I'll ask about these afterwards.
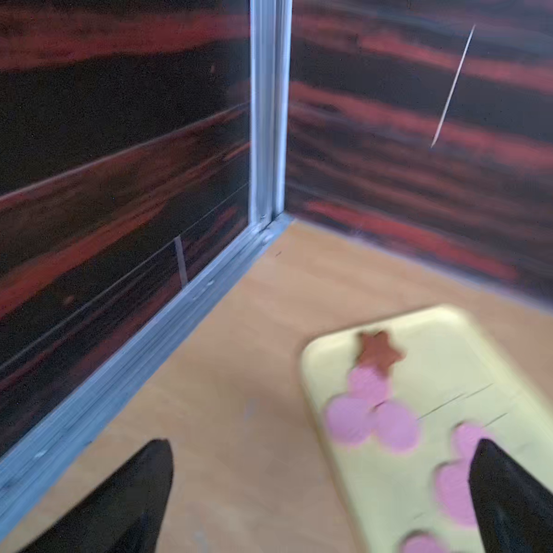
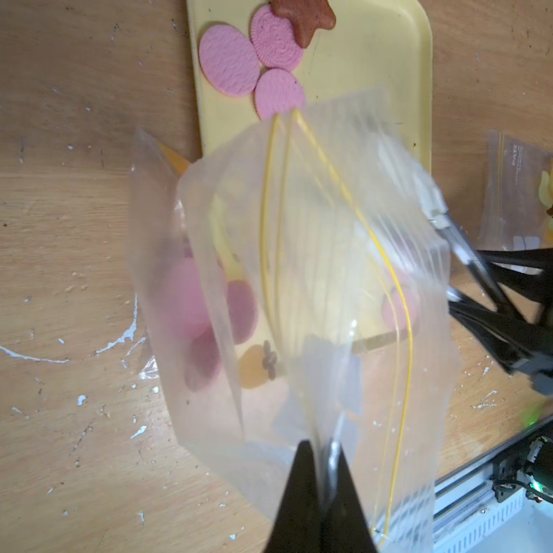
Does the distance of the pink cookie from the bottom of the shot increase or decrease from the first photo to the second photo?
increase
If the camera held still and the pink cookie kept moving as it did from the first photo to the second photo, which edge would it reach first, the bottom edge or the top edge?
the top edge
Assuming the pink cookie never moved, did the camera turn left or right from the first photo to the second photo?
right
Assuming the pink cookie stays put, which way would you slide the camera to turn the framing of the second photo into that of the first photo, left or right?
left
